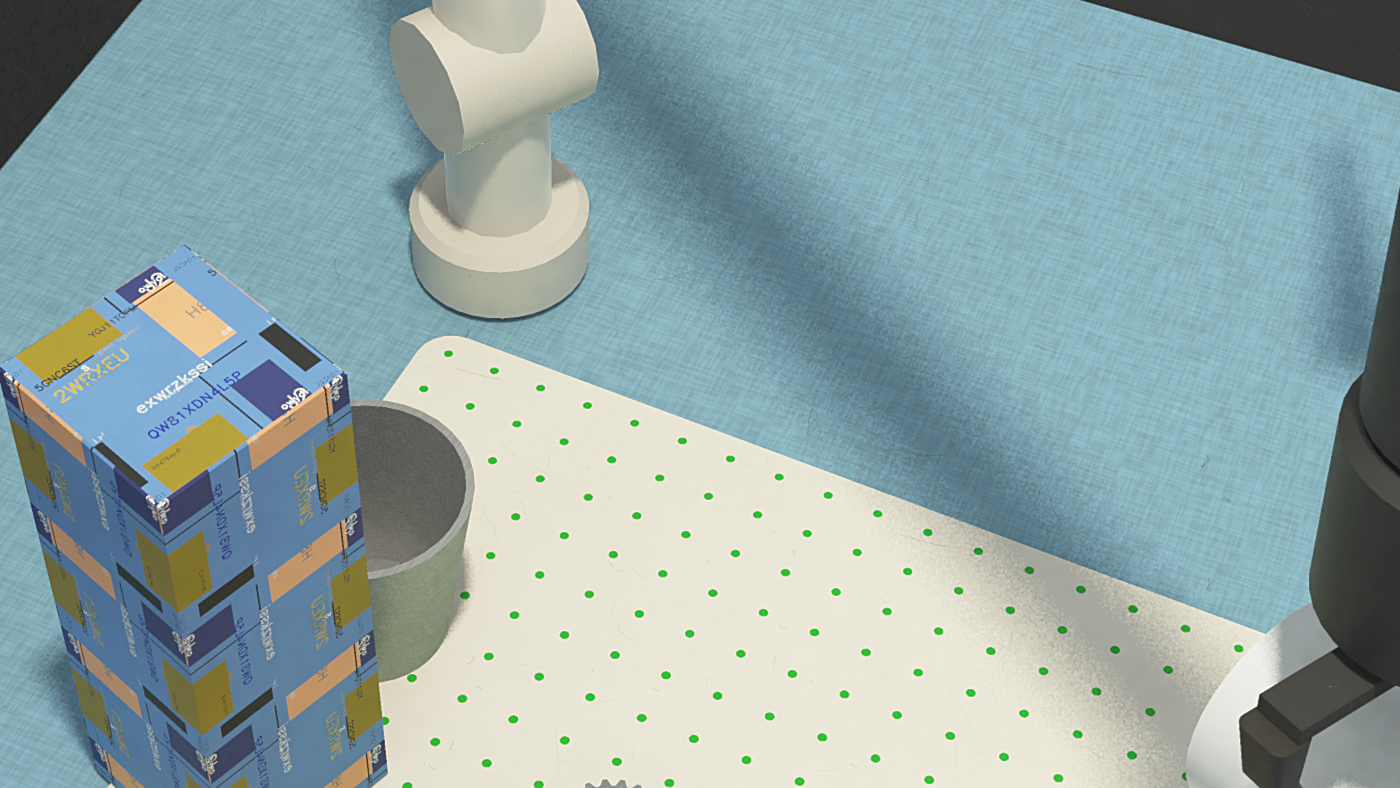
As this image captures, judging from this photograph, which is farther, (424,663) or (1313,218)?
(1313,218)

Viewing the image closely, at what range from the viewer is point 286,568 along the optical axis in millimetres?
839

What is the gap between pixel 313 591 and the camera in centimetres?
85.8

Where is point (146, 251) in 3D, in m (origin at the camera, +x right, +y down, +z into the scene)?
(-0.227, -0.058, 1.130)

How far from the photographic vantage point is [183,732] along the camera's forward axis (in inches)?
34.17

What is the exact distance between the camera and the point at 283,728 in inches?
35.12

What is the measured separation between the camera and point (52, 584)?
2.886 feet

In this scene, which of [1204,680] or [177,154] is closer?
[1204,680]

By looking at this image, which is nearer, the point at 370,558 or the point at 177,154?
the point at 370,558

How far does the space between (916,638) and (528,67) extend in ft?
0.840

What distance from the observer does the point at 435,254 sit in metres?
1.092

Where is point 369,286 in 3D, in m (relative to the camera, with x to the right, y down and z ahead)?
(-0.135, -0.044, 1.121)

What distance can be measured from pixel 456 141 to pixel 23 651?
0.246 metres

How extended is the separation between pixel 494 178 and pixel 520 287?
0.050 metres

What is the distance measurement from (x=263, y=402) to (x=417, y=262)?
32.2cm

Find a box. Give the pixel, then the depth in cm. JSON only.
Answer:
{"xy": [202, 537], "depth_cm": 79.4}

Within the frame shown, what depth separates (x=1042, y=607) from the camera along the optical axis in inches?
40.24

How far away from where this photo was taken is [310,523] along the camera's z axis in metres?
0.834
